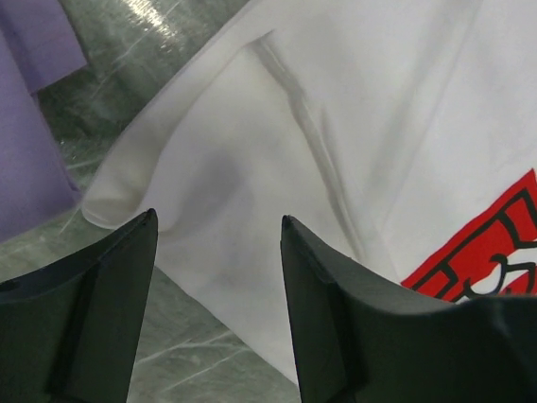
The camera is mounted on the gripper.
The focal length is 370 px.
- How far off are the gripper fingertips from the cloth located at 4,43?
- 9.3 cm
